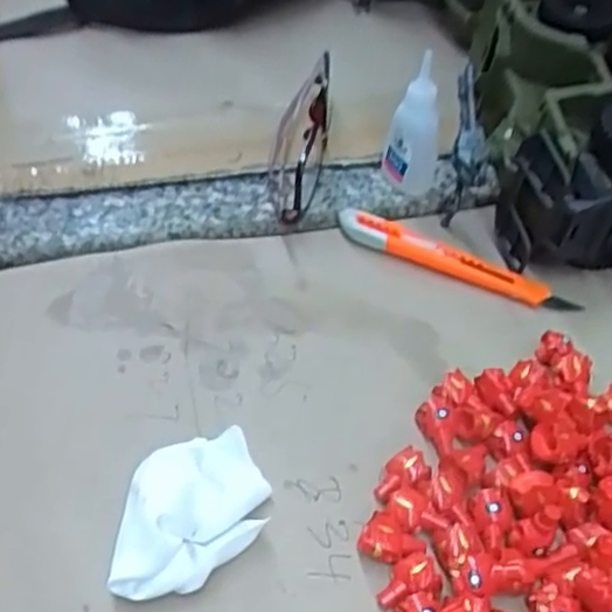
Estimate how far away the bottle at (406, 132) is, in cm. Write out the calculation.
Opposite edges: (429, 50), (404, 192)
Actual size across the line of sight: about 8.2 cm
Size in pixels = sqrt((429 - 404)^2 + (192 - 50)^2) = 144 px
Focal length: about 780 px
Distance from the camera = focal length * actual size / size in pixels = 780 * 8.2 / 144 = 44.4 cm
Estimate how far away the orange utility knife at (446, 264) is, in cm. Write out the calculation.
Opposite edges: (338, 219), (584, 308)
Actual size across the line of sight: about 14.2 cm
Size in pixels = sqrt((584 - 338)^2 + (308 - 219)^2) = 262 px
Distance from the camera = focal length * actual size / size in pixels = 780 * 14.2 / 262 = 42.3 cm
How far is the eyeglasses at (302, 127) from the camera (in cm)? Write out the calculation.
Opposite edges: (325, 50), (282, 224)
Actual size across the line of sight: about 10.8 cm
Size in pixels = sqrt((325 - 282)^2 + (224 - 50)^2) = 179 px
Distance from the camera = focal length * actual size / size in pixels = 780 * 10.8 / 179 = 47.1 cm
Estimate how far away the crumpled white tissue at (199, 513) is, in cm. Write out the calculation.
Opposite edges: (189, 441), (189, 594)
Actual size across the line of sight: about 6.1 cm
Size in pixels = 594 - 441 = 153 px
Distance from the camera = focal length * actual size / size in pixels = 780 * 6.1 / 153 = 31.1 cm
